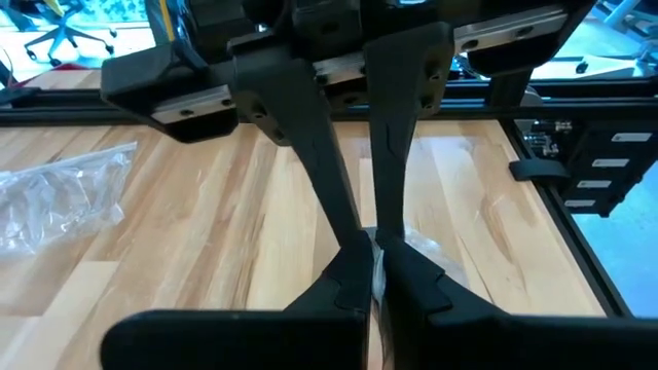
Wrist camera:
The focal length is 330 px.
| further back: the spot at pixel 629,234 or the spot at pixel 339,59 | spot at pixel 629,234 |
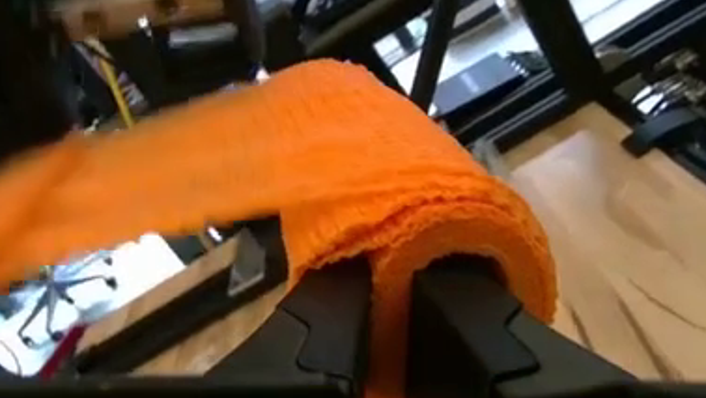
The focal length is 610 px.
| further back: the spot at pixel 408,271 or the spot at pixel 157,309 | spot at pixel 157,309 |
